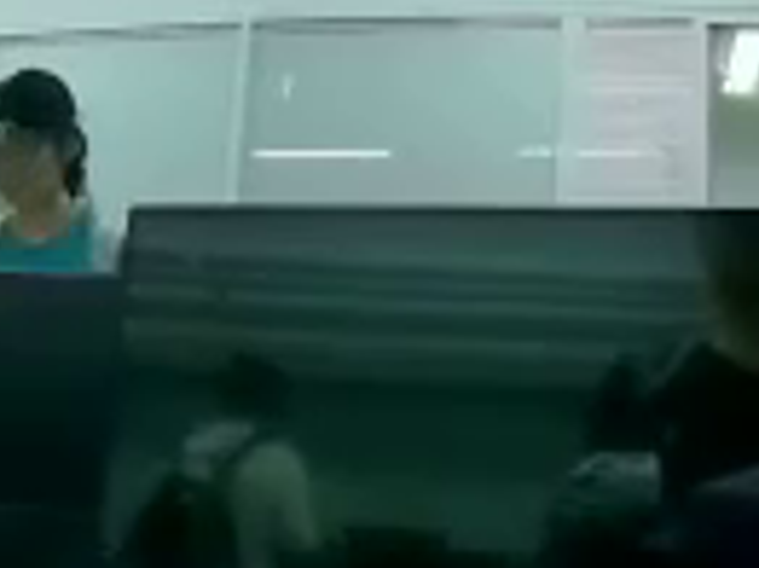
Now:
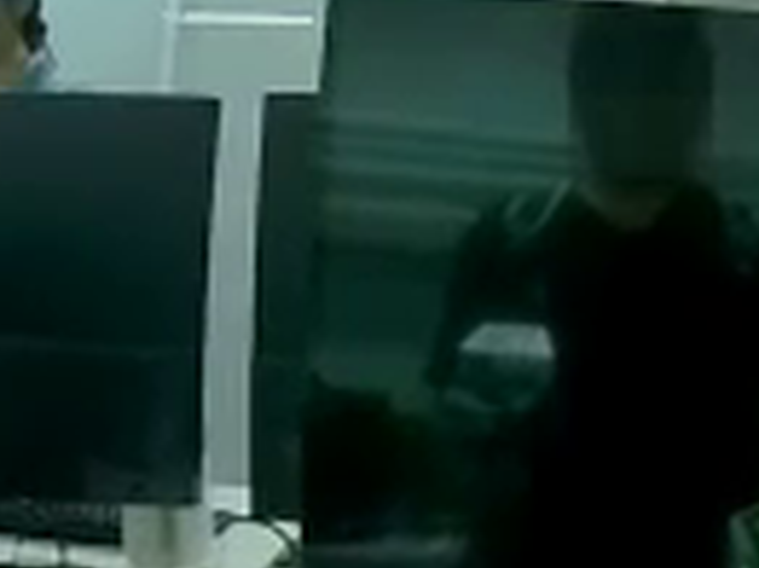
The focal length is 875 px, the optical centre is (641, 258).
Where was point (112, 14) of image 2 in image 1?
[179, 154]
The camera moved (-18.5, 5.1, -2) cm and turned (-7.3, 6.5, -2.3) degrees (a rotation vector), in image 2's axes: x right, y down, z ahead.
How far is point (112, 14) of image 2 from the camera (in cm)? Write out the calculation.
Same point in image 1: (179, 154)
Lens distortion: too large to triangulate
Depth by eye ≈ 302.0 cm
